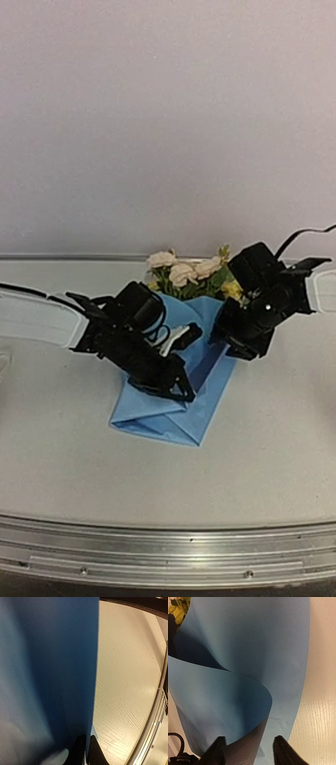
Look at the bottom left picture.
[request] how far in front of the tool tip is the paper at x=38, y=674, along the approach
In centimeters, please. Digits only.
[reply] 4.7
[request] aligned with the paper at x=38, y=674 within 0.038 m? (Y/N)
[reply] N
